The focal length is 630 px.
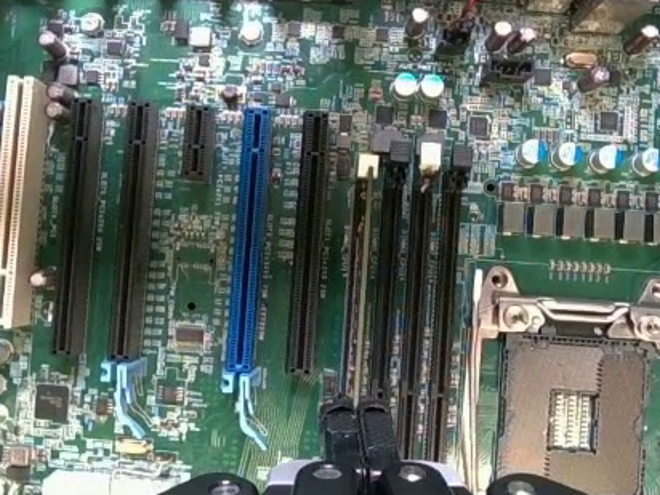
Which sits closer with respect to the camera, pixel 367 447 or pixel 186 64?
pixel 367 447

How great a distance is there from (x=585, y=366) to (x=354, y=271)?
0.281 ft

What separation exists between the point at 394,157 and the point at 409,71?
0.040 meters

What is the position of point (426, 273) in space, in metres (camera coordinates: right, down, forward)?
(0.033, 0.009, 0.220)

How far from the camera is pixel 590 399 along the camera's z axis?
0.724ft

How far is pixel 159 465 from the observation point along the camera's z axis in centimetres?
21.6

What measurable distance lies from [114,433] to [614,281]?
183mm

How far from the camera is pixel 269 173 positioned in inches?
8.74

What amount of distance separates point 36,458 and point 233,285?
95 millimetres

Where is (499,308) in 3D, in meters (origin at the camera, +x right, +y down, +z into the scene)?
(0.058, 0.021, 0.219)

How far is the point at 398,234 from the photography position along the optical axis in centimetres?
22.0

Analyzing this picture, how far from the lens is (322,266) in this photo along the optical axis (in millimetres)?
222

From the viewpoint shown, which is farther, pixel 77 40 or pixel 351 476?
pixel 77 40

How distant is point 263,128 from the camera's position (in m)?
0.213

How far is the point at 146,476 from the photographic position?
0.708 ft

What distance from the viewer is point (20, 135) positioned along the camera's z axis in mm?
208

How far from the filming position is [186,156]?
0.704 ft

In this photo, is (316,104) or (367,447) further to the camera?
(316,104)

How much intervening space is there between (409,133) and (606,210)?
0.072 m

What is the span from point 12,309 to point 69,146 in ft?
0.192

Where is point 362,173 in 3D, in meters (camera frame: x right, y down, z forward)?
(0.010, -0.024, 0.204)
